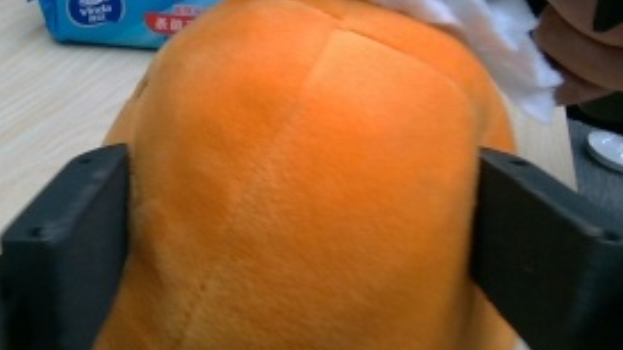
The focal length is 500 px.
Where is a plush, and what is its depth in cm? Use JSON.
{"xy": [308, 119], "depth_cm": 7.7}
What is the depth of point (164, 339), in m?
0.079
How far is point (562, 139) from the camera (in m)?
0.312
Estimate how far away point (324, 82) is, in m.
0.079
